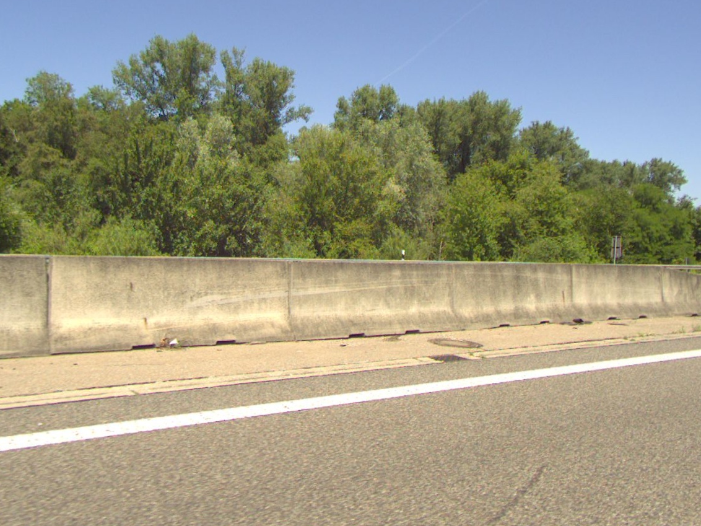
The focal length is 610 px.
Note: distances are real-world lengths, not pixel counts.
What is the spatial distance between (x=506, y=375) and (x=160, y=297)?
4438mm

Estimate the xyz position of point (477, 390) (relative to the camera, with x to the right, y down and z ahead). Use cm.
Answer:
(128, 126, 661)

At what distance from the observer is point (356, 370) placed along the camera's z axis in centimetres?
723

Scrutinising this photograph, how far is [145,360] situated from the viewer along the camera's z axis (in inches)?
271

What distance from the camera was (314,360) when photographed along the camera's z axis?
7.62 m

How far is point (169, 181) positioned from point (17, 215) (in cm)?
836

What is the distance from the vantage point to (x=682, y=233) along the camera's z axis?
7229 centimetres

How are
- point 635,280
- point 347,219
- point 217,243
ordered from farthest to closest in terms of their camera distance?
point 347,219 > point 217,243 > point 635,280

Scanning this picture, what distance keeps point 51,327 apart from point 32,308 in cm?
31

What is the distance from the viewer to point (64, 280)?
23.5 ft

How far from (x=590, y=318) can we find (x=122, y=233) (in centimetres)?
2085

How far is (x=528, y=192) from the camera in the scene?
49681 millimetres

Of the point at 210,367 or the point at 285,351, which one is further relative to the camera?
the point at 285,351

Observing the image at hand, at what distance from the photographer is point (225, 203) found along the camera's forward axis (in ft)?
98.2

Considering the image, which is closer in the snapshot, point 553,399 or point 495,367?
point 553,399

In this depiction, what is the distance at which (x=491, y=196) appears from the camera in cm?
4423

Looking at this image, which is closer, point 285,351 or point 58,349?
point 58,349

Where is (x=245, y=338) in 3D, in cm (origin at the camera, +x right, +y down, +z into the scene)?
(-151, 103, 858)

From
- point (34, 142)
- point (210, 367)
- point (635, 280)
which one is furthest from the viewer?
point (34, 142)

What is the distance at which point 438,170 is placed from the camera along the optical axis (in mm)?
54393

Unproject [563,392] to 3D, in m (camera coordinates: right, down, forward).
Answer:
(2.16, 1.28, 6.71)

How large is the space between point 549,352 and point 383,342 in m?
2.28

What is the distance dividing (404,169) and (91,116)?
4506 centimetres
